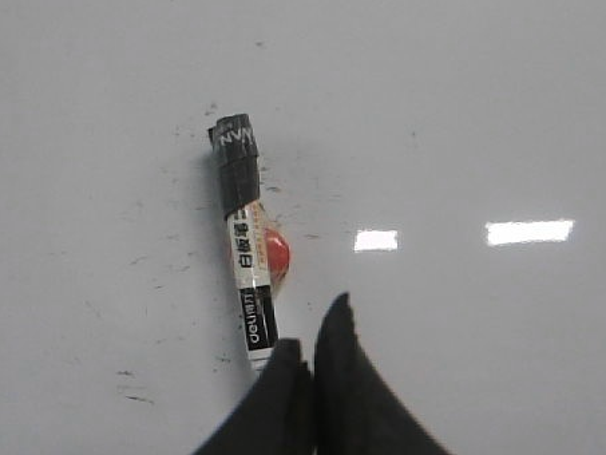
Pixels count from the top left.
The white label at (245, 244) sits 30.5 centimeters from the camera.
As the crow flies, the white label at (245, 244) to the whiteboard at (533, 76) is 17.0 centimeters.
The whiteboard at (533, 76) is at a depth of 33.4 centimeters.
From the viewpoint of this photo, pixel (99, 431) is 32.0 centimeters away.
